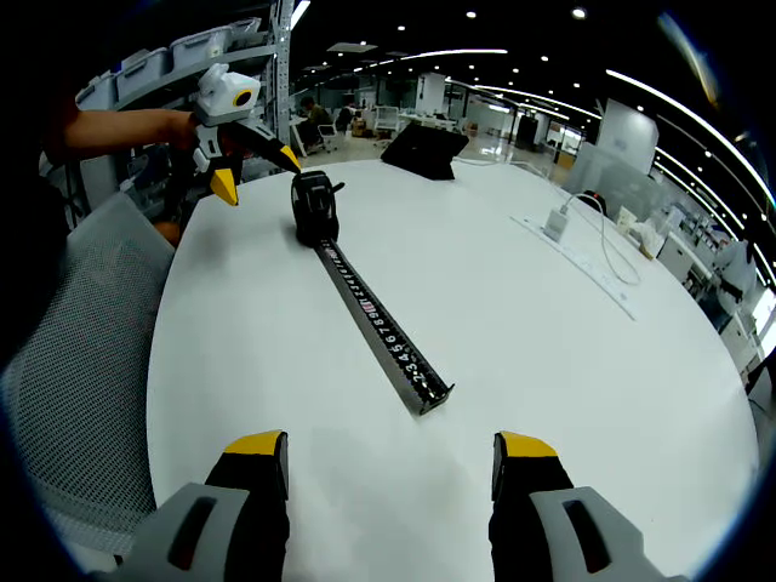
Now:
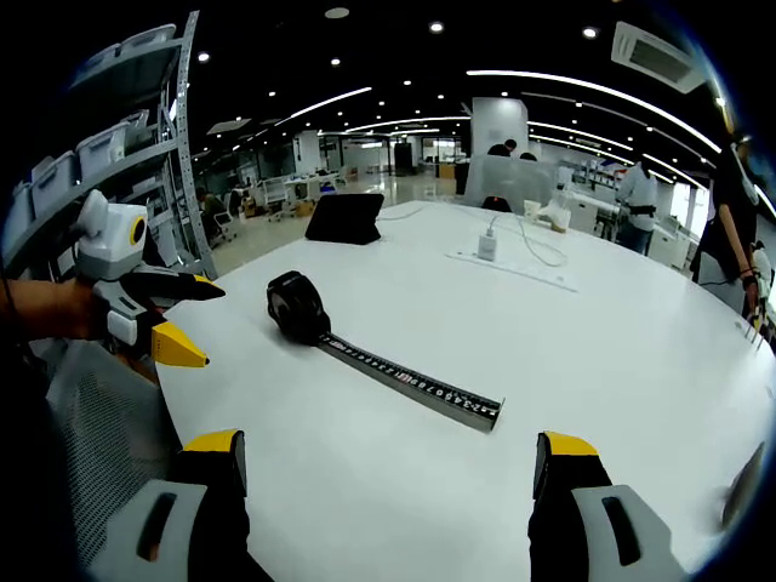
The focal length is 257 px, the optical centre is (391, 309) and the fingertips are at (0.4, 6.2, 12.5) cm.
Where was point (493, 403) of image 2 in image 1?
[440, 384]
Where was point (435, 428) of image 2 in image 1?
[368, 379]
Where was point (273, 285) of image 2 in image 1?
[296, 178]
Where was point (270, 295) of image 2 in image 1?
[293, 187]
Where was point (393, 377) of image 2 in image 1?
[358, 302]
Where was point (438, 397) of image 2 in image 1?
[386, 343]
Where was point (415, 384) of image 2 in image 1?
[372, 318]
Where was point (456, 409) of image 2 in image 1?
[396, 367]
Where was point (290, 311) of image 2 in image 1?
[300, 205]
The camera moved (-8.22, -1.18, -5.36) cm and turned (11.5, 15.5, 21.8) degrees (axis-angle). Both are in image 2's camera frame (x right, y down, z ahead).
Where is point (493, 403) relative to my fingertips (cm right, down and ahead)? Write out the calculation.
Match in image 1: (440, 384)
Lens distortion: too large to triangulate
Estimated depth ≈ 21.6 cm
Right of the camera ≈ 9.6 cm
Down from the camera ≈ 8.8 cm
Offset = (right, down, depth) - fingertips = (9.6, 8.8, 21.6) - (0.4, 6.2, 12.5) = (9.2, 2.6, 9.1) cm
Between the fingers? no
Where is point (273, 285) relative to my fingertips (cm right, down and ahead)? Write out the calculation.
Match in image 1: (296, 178)
Lens distortion: too large to triangulate
Estimated depth ≈ 30.5 cm
Right of the camera ≈ -15.1 cm
Down from the camera ≈ -3.1 cm
Offset = (right, down, depth) - fingertips = (-15.1, -3.1, 30.5) - (0.4, 6.2, 12.5) = (-15.5, -9.3, 18.0) cm
Between the fingers? no
